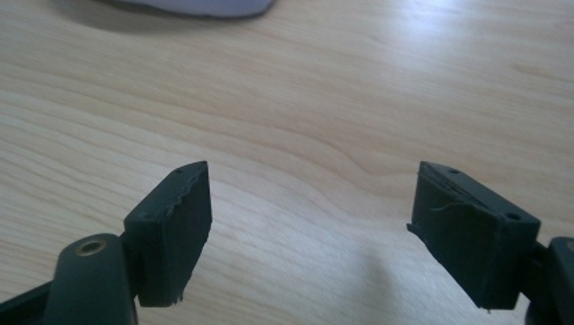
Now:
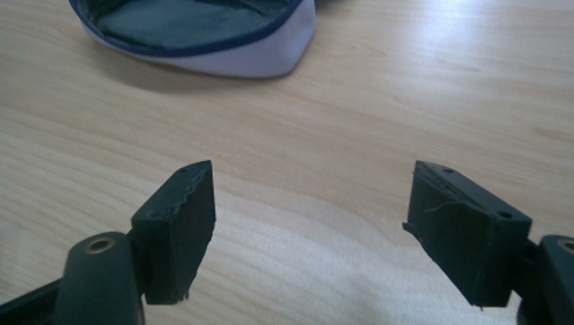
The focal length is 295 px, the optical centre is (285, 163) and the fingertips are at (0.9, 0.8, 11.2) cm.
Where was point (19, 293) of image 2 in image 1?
out of view
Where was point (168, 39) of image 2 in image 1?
out of view
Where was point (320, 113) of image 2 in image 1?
[294, 51]
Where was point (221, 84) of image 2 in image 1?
[189, 25]
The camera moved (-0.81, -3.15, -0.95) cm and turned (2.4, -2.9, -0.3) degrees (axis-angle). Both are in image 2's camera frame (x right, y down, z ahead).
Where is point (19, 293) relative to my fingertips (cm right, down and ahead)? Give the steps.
Same point in image 1: out of view, so can't triangulate
Estimated depth ≈ 15.2 cm
Right of the camera = (x − centre x) × depth ÷ focal length = (19 − 285) × 15.2 ÷ 295 = -13.7 cm
Down from the camera = (y − centre y) × depth ÷ focal length = (293 − 163) × 15.2 ÷ 295 = 6.7 cm
From the fingertips = (right, down, depth) − fingertips = (-13.7, 6.7, 15.2) − (0.9, 0.8, 11.2) = (-14.6, 5.9, 4.0) cm
If I closed now, would that point be between the fingertips? no
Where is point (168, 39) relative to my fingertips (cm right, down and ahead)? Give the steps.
Same point in image 1: out of view, so can't triangulate
Estimated depth ≈ 26.2 cm
Right of the camera = (x − centre x) × depth ÷ focal length = (168 − 285) × 26.2 ÷ 295 = -10.4 cm
Down from the camera = (y − centre y) × depth ÷ focal length = (39 − 163) × 26.2 ÷ 295 = -11.0 cm
From the fingertips = (right, down, depth) − fingertips = (-10.4, -11.0, 26.2) − (0.9, 0.8, 11.2) = (-11.3, -11.8, 15.0) cm
If I closed now, would that point be between the fingertips? no
